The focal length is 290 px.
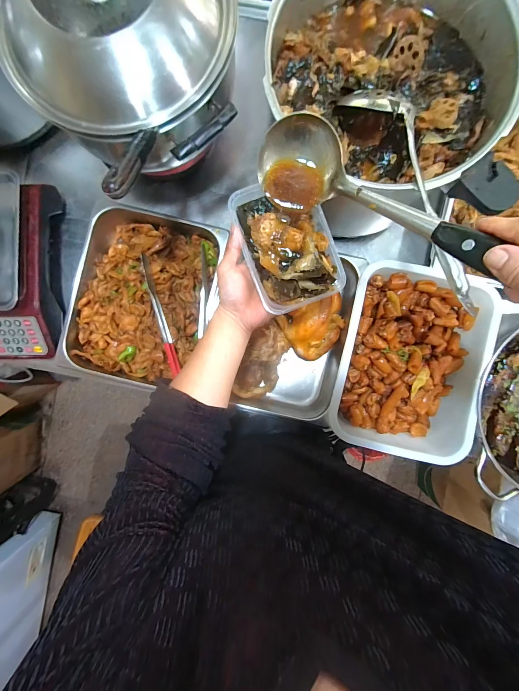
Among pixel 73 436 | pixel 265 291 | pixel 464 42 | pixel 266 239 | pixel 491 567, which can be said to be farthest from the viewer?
pixel 73 436

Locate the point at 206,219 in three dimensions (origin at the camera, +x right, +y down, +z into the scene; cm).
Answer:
(-10.9, -26.3, 60.4)

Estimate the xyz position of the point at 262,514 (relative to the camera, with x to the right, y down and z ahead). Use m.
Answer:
(0.003, 0.158, 0.270)

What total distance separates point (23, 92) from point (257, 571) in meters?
0.60

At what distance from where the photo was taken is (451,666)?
0.17 meters

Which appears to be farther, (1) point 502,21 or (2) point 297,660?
(1) point 502,21

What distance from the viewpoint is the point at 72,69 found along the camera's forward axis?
0.38 metres

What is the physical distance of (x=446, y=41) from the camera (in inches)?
17.08

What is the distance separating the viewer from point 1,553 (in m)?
1.10

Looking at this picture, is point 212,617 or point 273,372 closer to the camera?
point 212,617

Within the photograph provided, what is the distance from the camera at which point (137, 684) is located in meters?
0.16

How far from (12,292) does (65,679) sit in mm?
524

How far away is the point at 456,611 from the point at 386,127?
54.5 centimetres

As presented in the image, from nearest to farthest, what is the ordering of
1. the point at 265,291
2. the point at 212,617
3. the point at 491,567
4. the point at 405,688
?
the point at 405,688 → the point at 212,617 → the point at 491,567 → the point at 265,291

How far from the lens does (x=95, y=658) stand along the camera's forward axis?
0.17 meters

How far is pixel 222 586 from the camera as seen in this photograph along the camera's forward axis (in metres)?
0.21

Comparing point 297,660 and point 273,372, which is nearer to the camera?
point 297,660

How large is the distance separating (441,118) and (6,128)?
2.411ft

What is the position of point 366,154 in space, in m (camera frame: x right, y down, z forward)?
(0.161, -0.288, 0.437)

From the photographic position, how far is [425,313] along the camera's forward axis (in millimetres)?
543

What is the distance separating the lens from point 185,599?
7.71 inches

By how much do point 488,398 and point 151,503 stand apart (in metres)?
0.62

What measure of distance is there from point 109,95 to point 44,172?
1.086ft
